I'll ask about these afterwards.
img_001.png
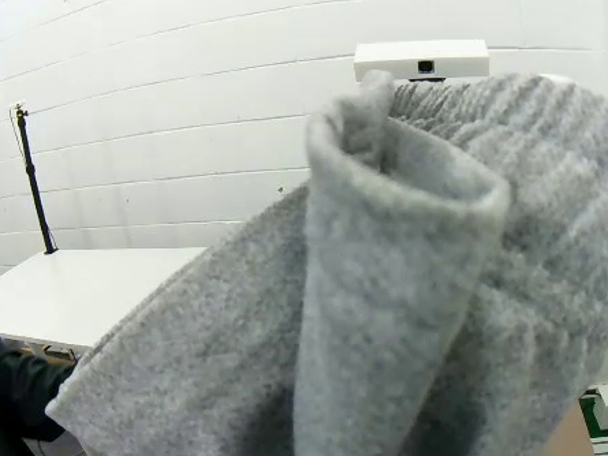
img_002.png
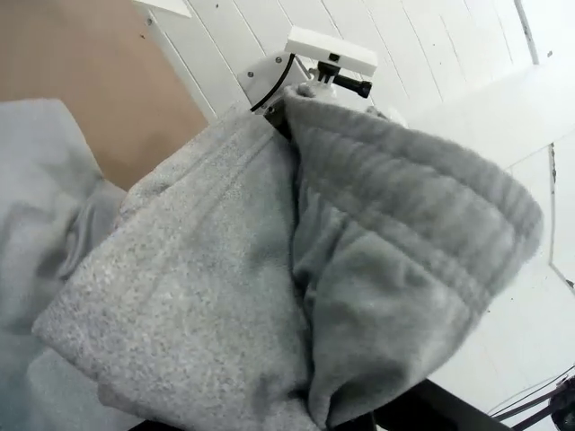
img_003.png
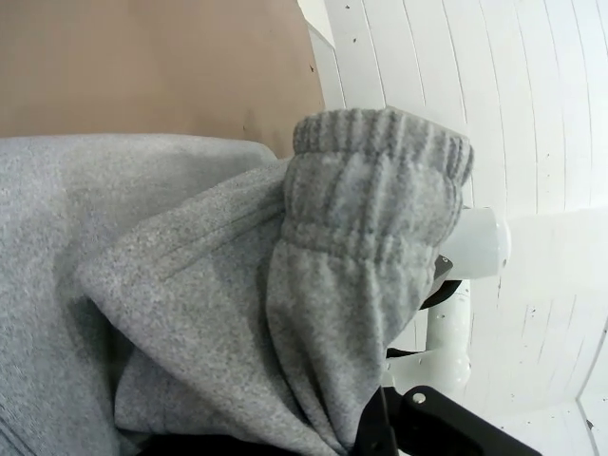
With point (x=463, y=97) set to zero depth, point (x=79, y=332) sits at -1.32 metres.
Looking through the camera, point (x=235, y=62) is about 0.27 metres away.
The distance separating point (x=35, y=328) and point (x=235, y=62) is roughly 0.26 metres.
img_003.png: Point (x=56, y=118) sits 0.10 metres from the camera.
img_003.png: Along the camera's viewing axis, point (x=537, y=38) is 1.18 metres out.
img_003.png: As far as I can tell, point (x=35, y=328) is 0.08 metres from the camera.
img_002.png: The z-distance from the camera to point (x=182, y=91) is 0.67 metres.
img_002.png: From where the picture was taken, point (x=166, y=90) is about 0.58 metres away.
